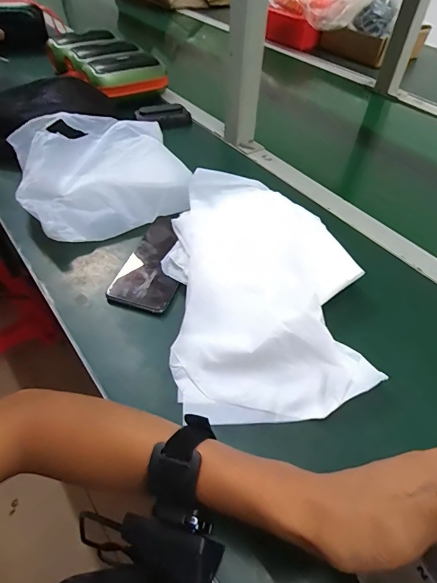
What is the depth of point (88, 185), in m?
0.51
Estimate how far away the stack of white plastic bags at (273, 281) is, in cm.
41.4
